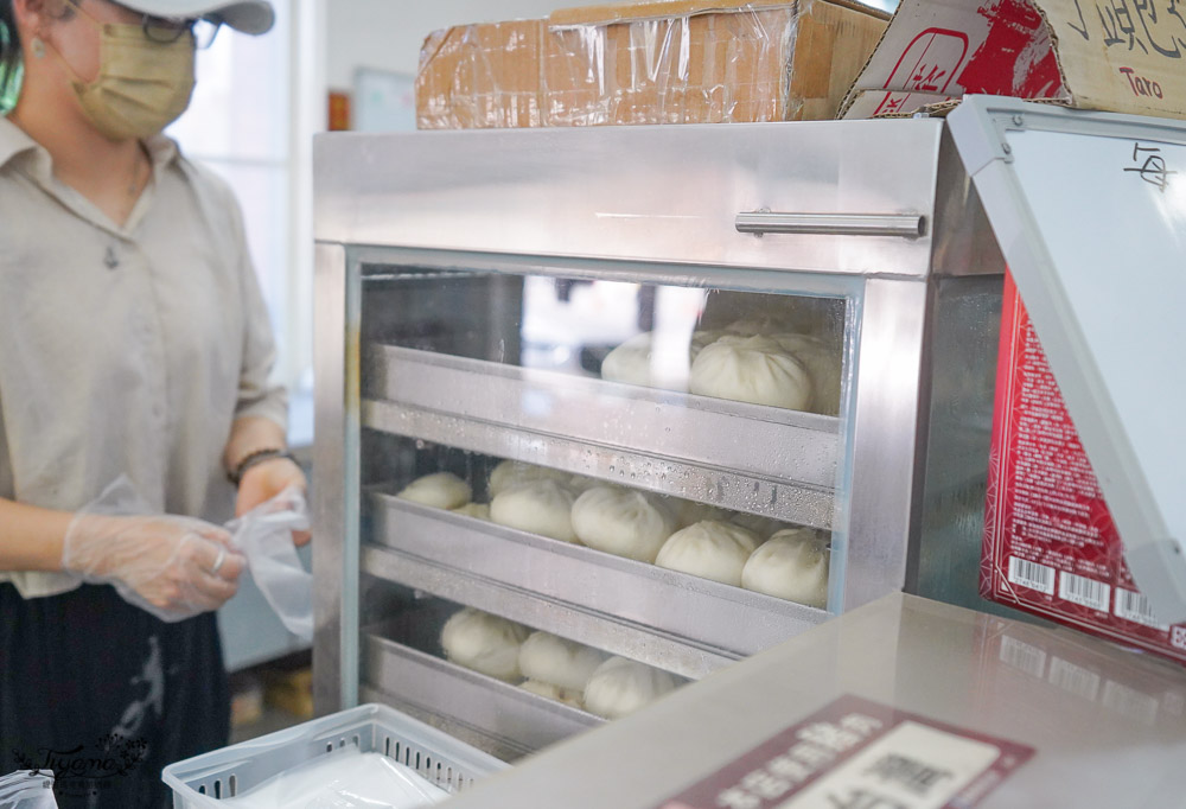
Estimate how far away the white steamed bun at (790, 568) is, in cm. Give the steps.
Edge pixels: (742, 569), (829, 568)
Physical size: about 7.5 cm
Size in the image = sqrt((829 - 742)^2 + (569 - 568)^2) = 87 px
Focal length: about 980 px
Distance = focal length * physical size / size in the image = 980 * 7.5 / 87 = 84.5 cm
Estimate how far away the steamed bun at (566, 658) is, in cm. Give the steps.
Edge pixels: (519, 648), (592, 673)
Physical size: about 8.3 cm
Size in the image = sqrt((592 - 519)^2 + (673 - 648)^2) = 77 px
Distance = focal length * physical size / size in the image = 980 * 8.3 / 77 = 105.6 cm
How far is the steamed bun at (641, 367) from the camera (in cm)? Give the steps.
Edge pixels: (600, 376), (717, 336)
Physical size: about 11.4 cm
Size in the image = sqrt((717 - 600)^2 + (376 - 336)^2) = 124 px
Distance = focal length * physical size / size in the image = 980 * 11.4 / 124 = 90.1 cm
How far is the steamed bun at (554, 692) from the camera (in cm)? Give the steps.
Edge pixels: (519, 684), (582, 702)
Physical size: about 6.9 cm
Size in the image = sqrt((582 - 519)^2 + (702 - 684)^2) = 66 px
Distance = focal length * physical size / size in the image = 980 * 6.9 / 66 = 102.5 cm
